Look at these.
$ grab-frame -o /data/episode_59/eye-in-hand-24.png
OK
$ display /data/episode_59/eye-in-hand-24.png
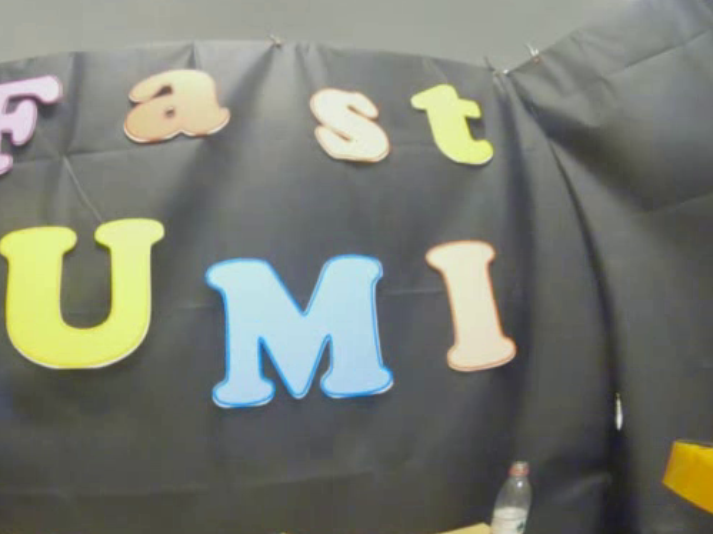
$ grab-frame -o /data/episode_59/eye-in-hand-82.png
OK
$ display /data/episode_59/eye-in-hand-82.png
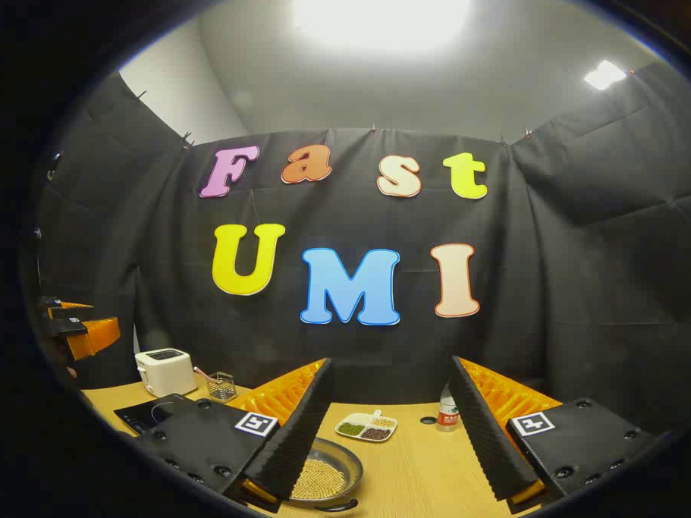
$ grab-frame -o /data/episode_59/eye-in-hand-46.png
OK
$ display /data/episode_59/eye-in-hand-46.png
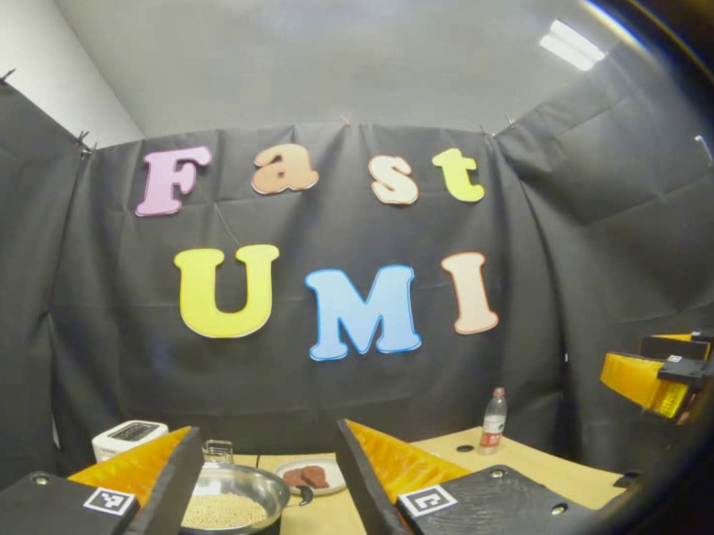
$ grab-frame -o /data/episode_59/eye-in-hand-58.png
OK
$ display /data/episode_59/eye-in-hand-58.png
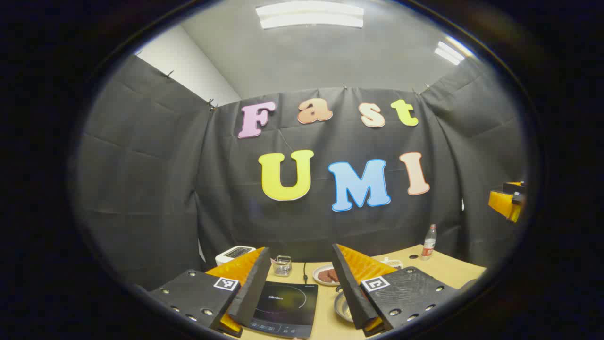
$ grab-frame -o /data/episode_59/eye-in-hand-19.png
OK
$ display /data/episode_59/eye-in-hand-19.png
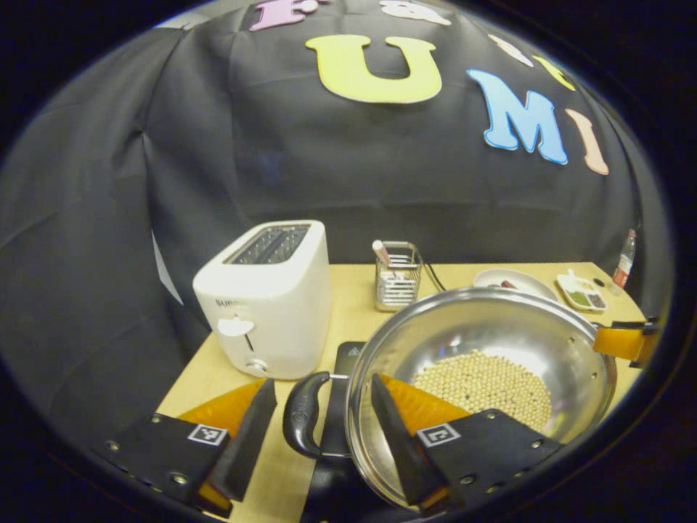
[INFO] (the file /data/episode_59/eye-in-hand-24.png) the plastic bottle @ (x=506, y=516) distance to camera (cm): 67
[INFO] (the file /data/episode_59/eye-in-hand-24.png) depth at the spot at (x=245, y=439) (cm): 81
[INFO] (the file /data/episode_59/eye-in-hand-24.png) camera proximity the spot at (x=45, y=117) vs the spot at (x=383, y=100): spot at (x=45, y=117)
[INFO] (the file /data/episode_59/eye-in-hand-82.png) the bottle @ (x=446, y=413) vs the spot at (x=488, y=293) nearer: bottle @ (x=446, y=413)
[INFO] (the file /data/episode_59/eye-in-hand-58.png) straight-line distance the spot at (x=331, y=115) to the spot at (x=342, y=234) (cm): 93
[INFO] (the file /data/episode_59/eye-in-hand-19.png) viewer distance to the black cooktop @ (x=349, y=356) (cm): 26
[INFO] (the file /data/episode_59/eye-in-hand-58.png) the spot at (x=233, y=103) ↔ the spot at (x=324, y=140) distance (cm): 97
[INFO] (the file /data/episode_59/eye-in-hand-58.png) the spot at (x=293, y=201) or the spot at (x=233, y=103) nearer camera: spot at (x=293, y=201)
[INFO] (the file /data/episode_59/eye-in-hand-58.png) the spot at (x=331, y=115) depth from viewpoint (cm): 103
